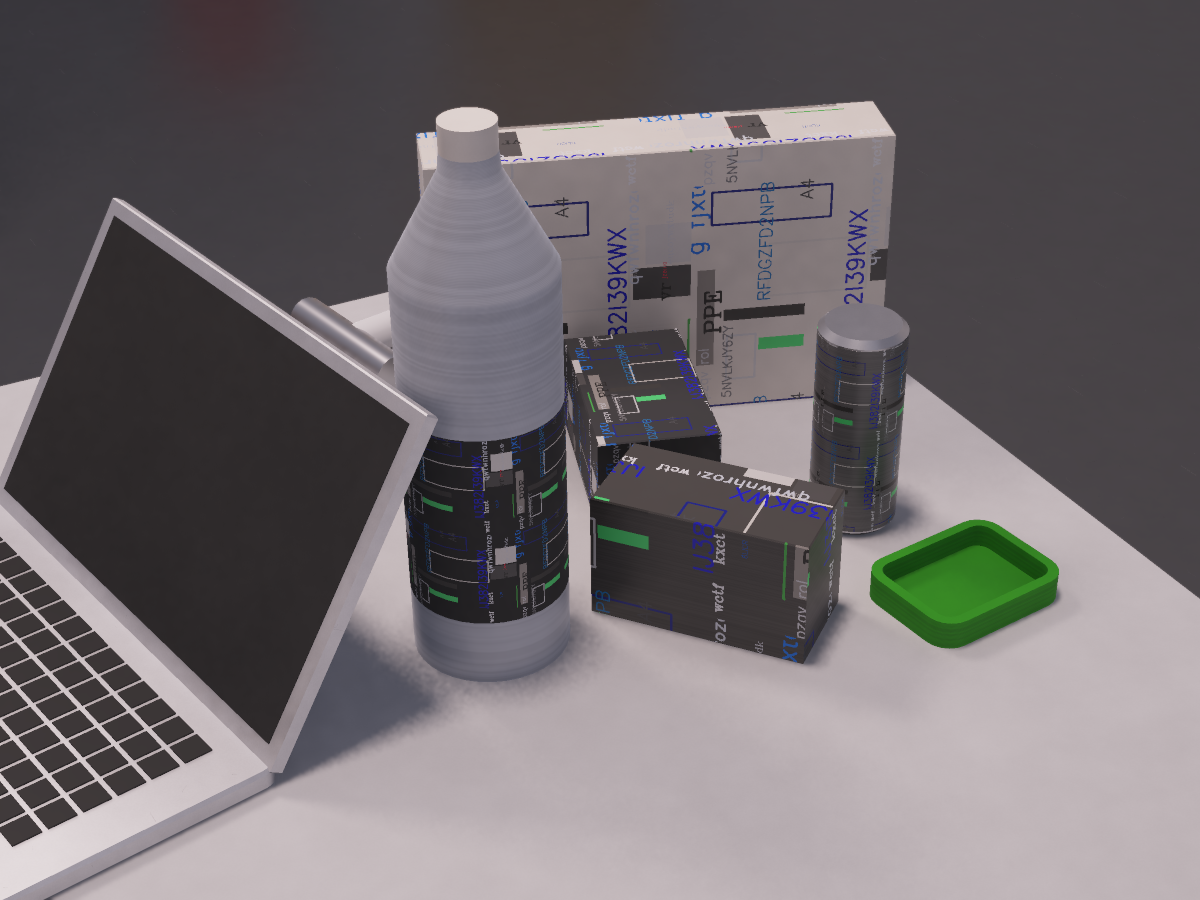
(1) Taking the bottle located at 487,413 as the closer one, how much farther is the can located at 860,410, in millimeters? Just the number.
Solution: 154
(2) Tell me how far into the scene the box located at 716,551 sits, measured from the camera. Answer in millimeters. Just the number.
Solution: 1108
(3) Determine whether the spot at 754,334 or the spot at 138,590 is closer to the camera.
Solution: spot at 138,590
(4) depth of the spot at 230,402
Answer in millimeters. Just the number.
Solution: 1110
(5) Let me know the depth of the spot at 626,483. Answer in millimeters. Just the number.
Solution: 1137
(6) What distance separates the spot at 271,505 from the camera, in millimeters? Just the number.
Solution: 1072
